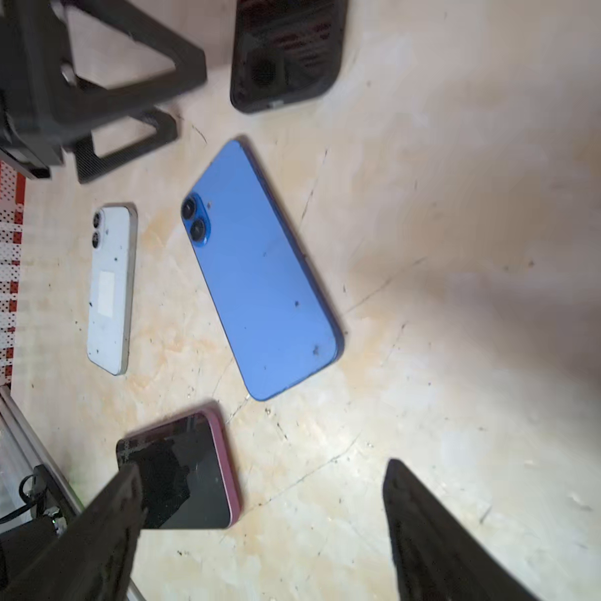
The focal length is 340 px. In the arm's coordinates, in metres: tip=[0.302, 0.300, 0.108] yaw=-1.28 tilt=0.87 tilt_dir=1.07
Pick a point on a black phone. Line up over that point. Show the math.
Black phone: at (290, 34)
Where the gripper would land: (373, 420)
Gap right in the picture ≈ -0.030 m
Gap up in the picture ≈ 0.192 m
Picture right, in the arm's axes = (cos(yaw), sin(yaw)) = (cos(-1.28), sin(-1.28)) = (0.287, -0.958)
Picture up, in the arm's axes = (-sin(yaw), cos(yaw)) = (0.958, 0.287)
Move = gap right · picture right + gap up · picture up = -0.030 · (0.287, -0.958) + 0.192 · (0.958, 0.287) = (0.175, 0.084) m
New position = tip + move = (0.302, 0.300) + (0.175, 0.084) = (0.477, 0.384) m
Distance to move = √(0.175² + 0.084²) = 0.194 m
Lined up already (within 0.02 m)? 0.194 ≥ 0.02, so no
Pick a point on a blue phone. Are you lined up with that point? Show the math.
Blue phone: at (283, 332)
Where the gripper would land: (373, 420)
Gap right in the picture ≈ -0.046 m
Gap up in the picture ≈ 0.040 m
Picture right, in the arm's axes = (cos(yaw), sin(yaw)) = (cos(-1.28), sin(-1.28)) = (0.287, -0.958)
Picture up, in the arm's axes = (-sin(yaw), cos(yaw)) = (0.958, 0.287)
Move = gap right · picture right + gap up · picture up = -0.046 · (0.287, -0.958) + 0.040 · (0.958, 0.287) = (0.025, 0.056) m
New position = tip + move = (0.302, 0.300) + (0.025, 0.056) = (0.327, 0.356) m
Distance to move = √(0.025² + 0.056²) = 0.061 m
Lined up (within 0.02 m)? 0.061 ≥ 0.02, so no
